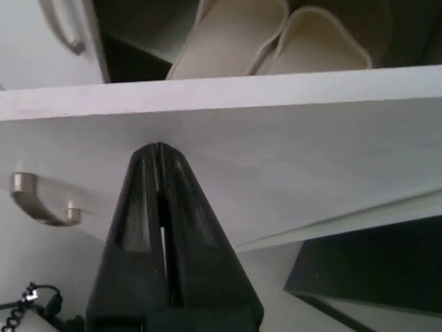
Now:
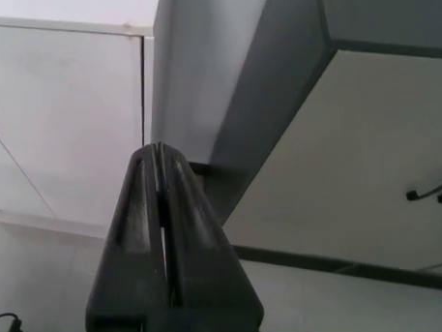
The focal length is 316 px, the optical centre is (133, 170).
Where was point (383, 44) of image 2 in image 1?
out of view
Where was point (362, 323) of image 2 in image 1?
out of view
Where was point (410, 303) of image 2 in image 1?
out of view
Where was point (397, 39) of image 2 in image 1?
out of view
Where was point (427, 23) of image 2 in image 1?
out of view
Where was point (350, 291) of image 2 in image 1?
out of view
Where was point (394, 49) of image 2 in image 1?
out of view
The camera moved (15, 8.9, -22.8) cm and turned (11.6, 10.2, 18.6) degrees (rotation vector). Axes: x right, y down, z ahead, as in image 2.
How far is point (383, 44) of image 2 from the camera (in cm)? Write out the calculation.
Match in image 1: out of view, so can't triangulate
Estimated depth: about 32.7 cm
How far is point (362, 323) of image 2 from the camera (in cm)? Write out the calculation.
Match in image 1: out of view, so can't triangulate
Estimated depth: about 94.3 cm
